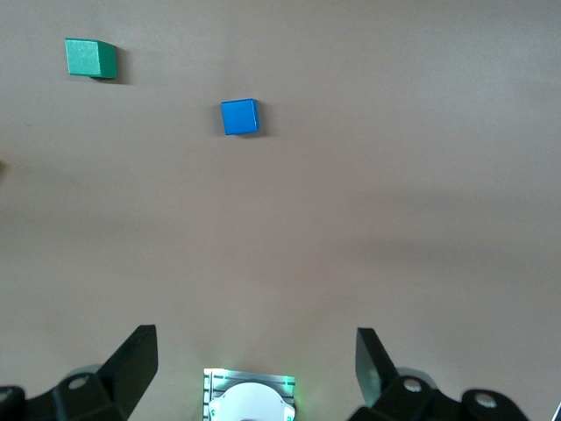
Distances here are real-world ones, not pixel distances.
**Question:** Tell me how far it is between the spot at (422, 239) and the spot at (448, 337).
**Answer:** I'd say 0.228 meters.

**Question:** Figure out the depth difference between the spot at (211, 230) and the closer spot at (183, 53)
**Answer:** Approximately 0.092 meters.

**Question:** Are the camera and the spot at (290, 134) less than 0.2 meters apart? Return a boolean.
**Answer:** False

